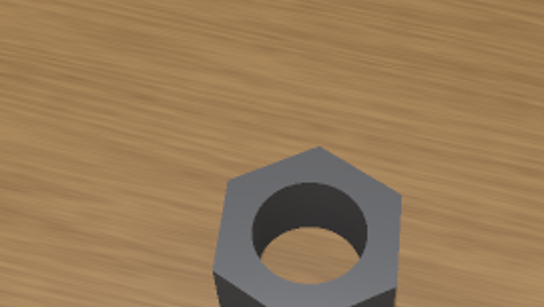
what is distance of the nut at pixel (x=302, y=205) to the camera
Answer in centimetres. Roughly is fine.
21 centimetres.
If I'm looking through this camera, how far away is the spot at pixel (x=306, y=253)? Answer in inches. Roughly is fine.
8 inches.
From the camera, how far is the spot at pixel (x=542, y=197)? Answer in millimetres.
218 millimetres.
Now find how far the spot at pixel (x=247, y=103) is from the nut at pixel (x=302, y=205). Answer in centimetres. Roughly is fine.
4 centimetres.
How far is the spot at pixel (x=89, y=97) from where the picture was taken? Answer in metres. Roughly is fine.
0.24 metres.
